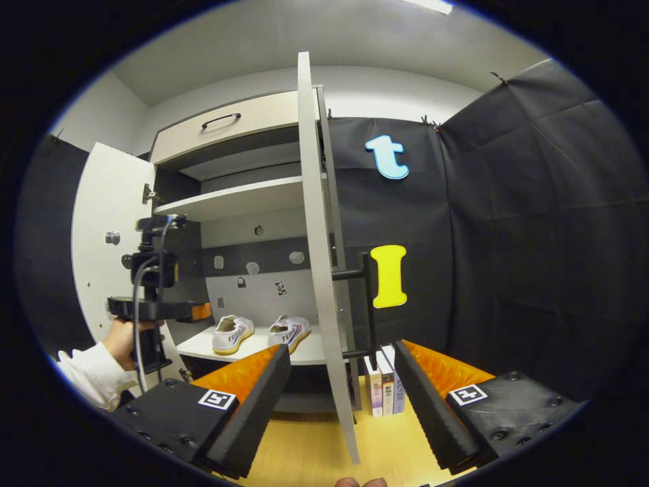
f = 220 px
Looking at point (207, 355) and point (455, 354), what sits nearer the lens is point (207, 355).
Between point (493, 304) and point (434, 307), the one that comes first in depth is point (493, 304).
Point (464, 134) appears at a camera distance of 84.8 cm.
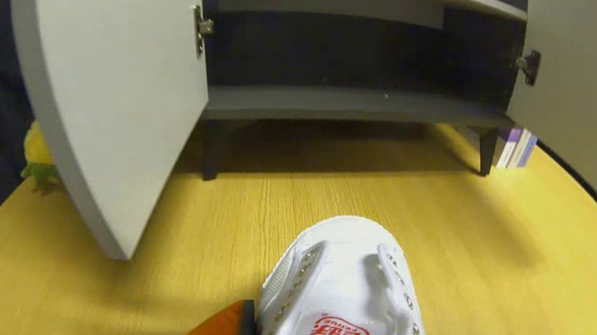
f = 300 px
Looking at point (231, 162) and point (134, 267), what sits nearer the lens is point (134, 267).
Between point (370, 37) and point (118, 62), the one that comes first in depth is point (118, 62).
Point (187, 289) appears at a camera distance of 25.3 cm.
